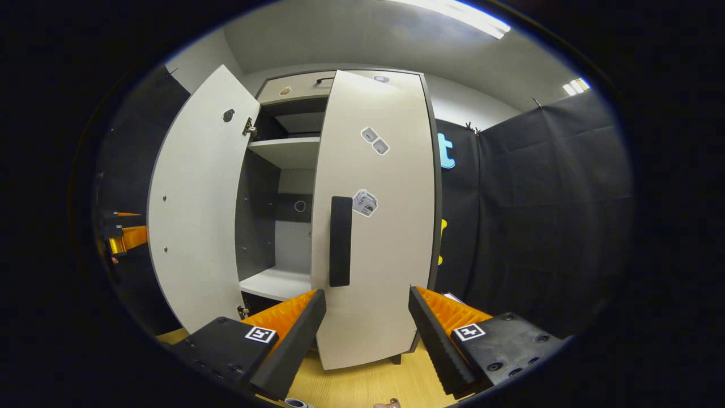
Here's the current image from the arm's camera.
Question: Guess how far point column 486, row 281 is from the lens. Measure in meters. No need to be exact.
Answer: ~0.86 m.

Question: Is it the case that point column 387, row 138 is closer to the camera than point column 498, row 276?
Answer: Yes.

Question: I'd like the distance from the camera to point column 508, row 216. Measure in meters. No need to be exact.
Answer: ~0.79 m.

Question: Report the point-to-point distance between point column 331, row 330 and point column 387, row 138. Measure in meters. No need to be exact.
Answer: ~0.48 m.

Question: Does point column 335, row 171 lie farther from the camera than point column 419, row 79?
Answer: No.

Question: Quick one: depth of point column 331, row 330? Measure in meters. No need to be exact.
Answer: ~0.30 m.

Question: how far between point column 486, row 281 and point column 498, row 276
Measure in meters. No need to be exact.
Answer: ~0.10 m.

